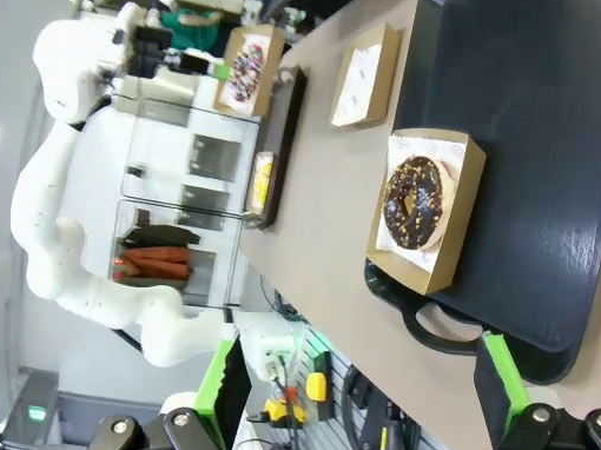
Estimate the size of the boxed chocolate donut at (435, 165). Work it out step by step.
Real size ≈ 15.2 cm
Edges: (408, 286), (442, 129)
Size in pixels = √((442 - 408)² + (286 - 129)²) = 161 px
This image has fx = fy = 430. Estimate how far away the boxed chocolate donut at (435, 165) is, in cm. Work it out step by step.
Distance = focal length · real size / size in pixels = 430 · 15.2 / 161 = 40.6 cm
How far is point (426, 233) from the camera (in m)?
0.387
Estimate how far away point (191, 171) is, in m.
4.276
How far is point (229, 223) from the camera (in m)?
4.490
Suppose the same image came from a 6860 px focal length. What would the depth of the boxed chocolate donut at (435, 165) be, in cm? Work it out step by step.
Distance = focal length · real size / size in pixels = 6860 · 15.2 / 161 = 647.7 cm
